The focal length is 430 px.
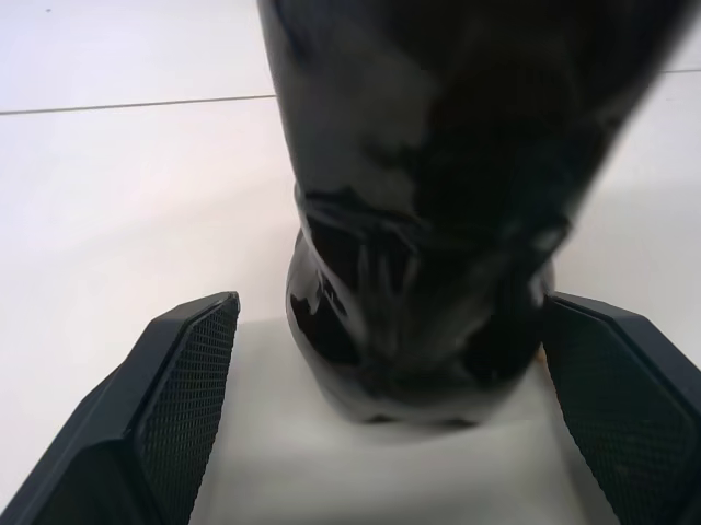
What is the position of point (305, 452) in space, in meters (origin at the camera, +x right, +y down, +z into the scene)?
(-0.010, 0.040, 0.091)

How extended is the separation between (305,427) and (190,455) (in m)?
0.029

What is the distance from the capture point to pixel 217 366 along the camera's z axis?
8.4 cm

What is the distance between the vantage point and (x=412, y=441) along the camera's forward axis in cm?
9.2

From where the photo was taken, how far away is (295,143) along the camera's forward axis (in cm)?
6.3

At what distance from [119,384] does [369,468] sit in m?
0.052

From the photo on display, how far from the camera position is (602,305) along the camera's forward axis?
0.081 m

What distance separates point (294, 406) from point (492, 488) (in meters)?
0.044

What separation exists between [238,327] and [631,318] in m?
0.082

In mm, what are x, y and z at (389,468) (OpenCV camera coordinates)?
(8, 42, 89)

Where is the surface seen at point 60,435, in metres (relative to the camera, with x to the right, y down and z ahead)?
(-0.039, 0.023, 0.057)

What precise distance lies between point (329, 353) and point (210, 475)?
0.126 ft

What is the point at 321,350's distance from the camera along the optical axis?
7.9 centimetres

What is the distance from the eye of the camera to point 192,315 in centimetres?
7.7

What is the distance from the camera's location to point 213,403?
0.082 metres

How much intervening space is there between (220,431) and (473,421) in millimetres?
55

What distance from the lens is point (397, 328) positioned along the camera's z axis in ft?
0.225

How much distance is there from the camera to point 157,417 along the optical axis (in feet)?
0.200
